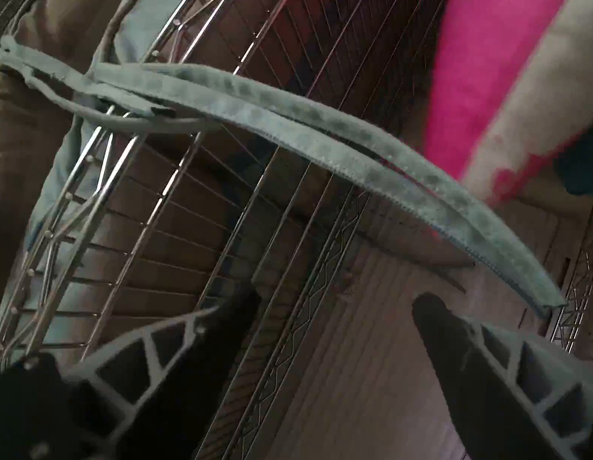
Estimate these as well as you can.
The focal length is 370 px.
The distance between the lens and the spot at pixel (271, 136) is 13 centimetres.
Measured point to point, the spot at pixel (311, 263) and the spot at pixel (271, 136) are 41 centimetres apart.
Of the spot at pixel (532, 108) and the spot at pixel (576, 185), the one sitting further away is the spot at pixel (576, 185).
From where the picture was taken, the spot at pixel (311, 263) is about 53 centimetres away.
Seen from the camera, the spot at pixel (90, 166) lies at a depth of 18 centimetres.
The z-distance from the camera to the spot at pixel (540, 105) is 21 centimetres.
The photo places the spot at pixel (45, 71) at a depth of 20 centimetres.
